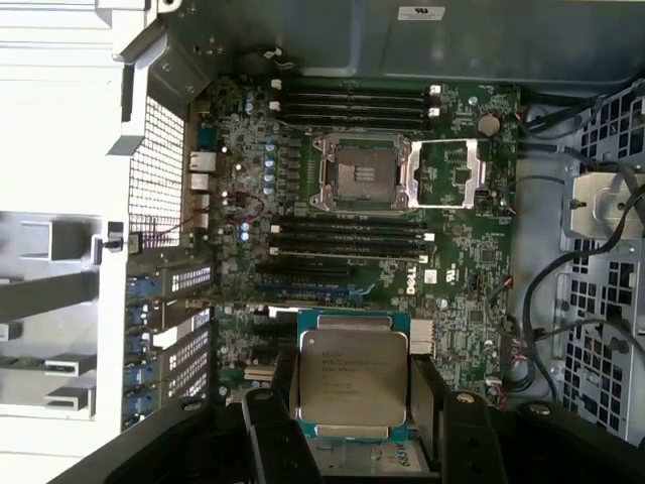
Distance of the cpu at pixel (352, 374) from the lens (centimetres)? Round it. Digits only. 16
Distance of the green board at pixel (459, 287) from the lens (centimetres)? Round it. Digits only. 39
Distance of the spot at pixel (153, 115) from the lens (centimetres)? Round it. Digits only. 29
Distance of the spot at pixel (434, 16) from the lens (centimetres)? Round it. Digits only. 27
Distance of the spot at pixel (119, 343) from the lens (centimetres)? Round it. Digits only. 25
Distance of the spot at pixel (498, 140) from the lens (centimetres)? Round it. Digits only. 38
